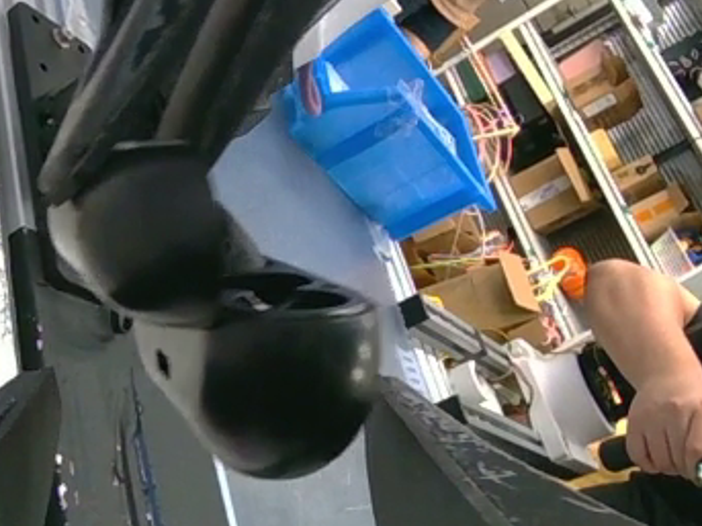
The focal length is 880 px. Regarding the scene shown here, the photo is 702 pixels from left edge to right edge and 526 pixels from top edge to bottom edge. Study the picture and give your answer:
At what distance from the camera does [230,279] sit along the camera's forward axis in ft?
0.356

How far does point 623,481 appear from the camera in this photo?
117.1 cm

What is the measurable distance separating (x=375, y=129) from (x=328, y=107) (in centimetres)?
5.3

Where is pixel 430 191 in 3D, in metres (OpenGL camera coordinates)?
(0.077, 0.073, -0.929)

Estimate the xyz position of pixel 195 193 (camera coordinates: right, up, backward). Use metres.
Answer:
(-0.020, 0.009, -0.110)

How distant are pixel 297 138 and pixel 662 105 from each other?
3.718 metres

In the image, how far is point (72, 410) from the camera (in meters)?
0.398

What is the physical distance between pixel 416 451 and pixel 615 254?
4.221 m

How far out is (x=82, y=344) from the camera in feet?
1.399

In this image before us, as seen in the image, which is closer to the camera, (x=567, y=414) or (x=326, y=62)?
(x=326, y=62)

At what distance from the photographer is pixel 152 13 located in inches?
4.27

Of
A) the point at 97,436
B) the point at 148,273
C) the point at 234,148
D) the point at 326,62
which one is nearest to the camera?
the point at 148,273

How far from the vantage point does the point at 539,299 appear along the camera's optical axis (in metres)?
3.538

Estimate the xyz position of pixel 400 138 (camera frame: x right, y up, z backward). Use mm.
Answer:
(43, 118, -857)

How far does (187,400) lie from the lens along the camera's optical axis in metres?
0.111

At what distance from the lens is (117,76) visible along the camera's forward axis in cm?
11.0

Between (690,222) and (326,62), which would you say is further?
(690,222)

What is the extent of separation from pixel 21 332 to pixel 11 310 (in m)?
0.013

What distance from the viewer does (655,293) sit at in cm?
105.4

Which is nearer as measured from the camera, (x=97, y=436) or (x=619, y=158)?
(x=97, y=436)

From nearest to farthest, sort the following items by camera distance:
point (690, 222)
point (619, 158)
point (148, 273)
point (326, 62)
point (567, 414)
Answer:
1. point (148, 273)
2. point (326, 62)
3. point (567, 414)
4. point (690, 222)
5. point (619, 158)

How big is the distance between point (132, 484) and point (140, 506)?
1.1cm
